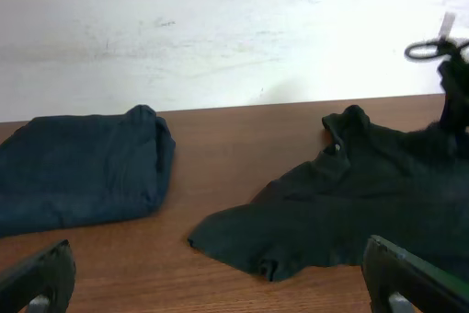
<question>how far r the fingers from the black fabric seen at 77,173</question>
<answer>Close to 32.6 cm.</answer>
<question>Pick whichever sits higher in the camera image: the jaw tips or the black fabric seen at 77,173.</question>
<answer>In the camera image, the black fabric seen at 77,173 appears higher than the jaw tips.</answer>
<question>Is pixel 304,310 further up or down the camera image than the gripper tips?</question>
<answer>Pixel 304,310 is further down in the camera image.</answer>
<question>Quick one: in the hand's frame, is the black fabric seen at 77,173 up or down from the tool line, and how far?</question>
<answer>Go 11.9 cm down.</answer>
